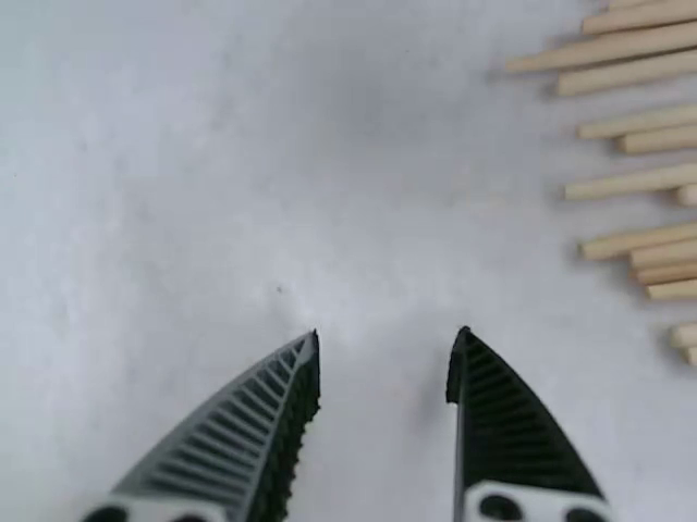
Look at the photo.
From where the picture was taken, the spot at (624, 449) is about 11.7 centimetres away.
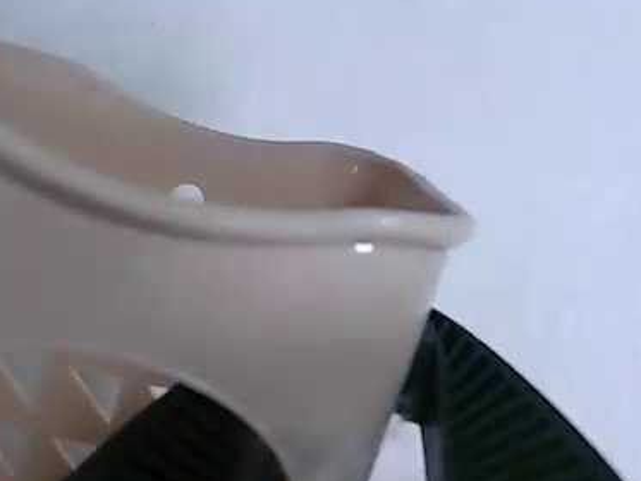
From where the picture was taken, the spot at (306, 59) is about 26.3 centimetres away.
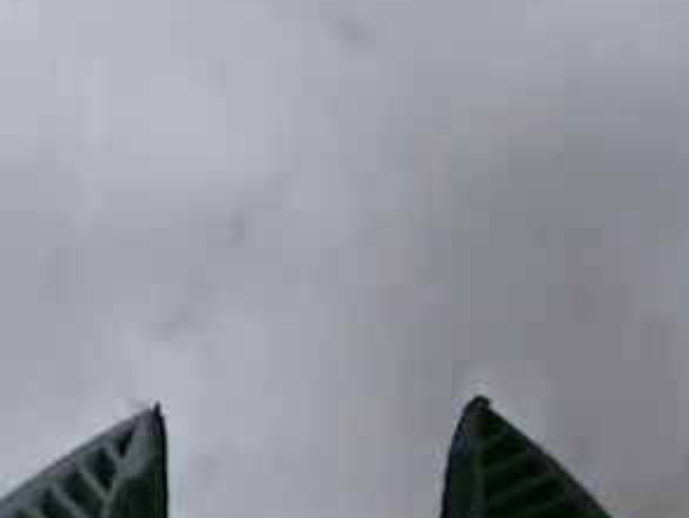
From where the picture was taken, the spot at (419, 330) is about 17.5 centimetres away.
